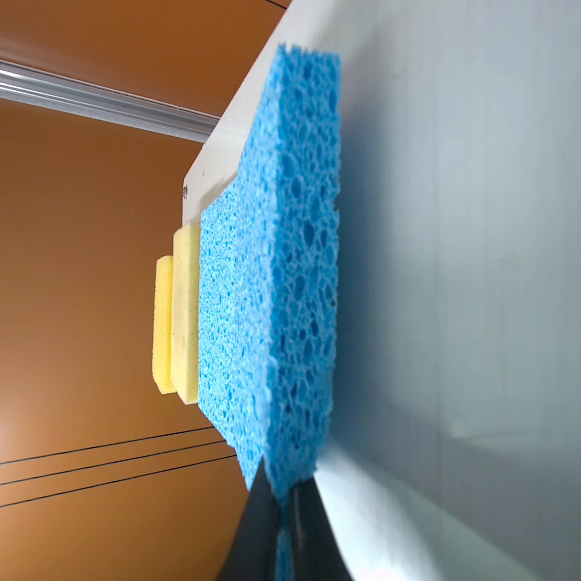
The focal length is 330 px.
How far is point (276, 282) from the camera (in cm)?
7.6
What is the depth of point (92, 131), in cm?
62.7
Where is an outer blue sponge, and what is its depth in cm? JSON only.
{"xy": [270, 240], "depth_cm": 7.8}
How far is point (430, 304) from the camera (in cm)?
7.2
